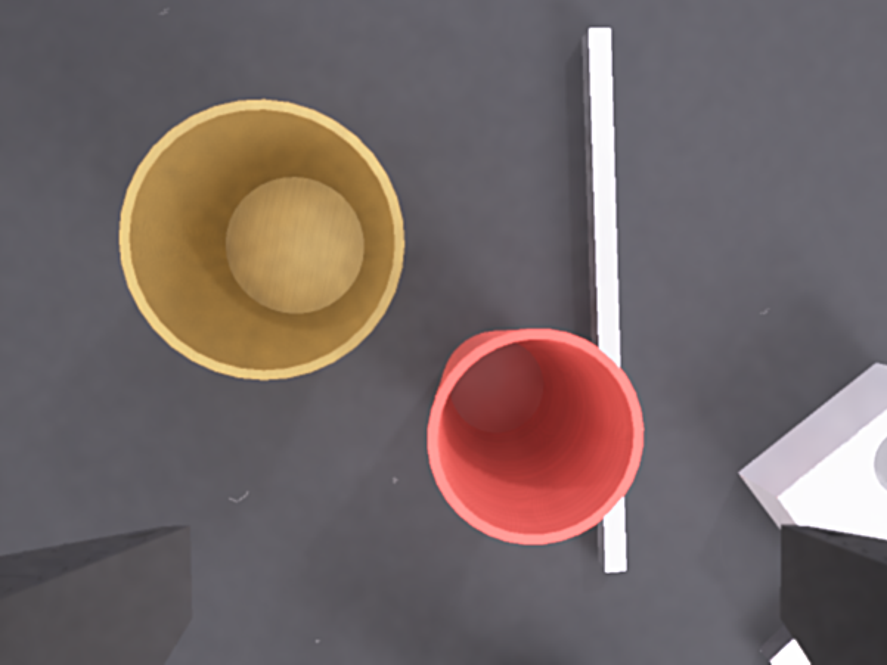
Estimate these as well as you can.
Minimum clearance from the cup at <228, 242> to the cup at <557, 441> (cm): 2.8 cm
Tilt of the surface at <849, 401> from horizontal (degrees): 90°
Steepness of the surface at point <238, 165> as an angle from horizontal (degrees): 80°
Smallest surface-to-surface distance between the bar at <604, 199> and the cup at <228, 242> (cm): 9.1 cm
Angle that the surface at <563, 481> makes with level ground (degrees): 84°
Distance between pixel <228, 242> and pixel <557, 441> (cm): 15.8 cm
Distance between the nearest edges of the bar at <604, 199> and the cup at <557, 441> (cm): 1.9 cm
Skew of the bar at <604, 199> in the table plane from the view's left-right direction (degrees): 87°
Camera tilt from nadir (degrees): 6°
